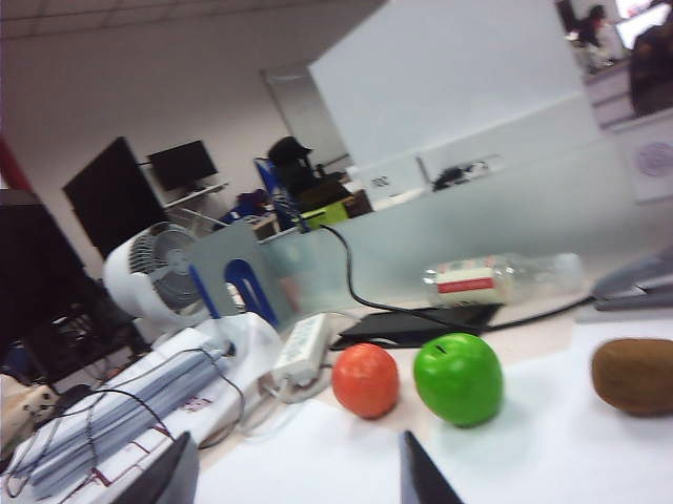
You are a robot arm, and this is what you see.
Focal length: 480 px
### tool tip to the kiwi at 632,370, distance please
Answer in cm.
roughly 33.8 cm

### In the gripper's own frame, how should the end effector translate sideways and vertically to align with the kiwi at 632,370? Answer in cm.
21.5 cm to the right / 17.4 cm down

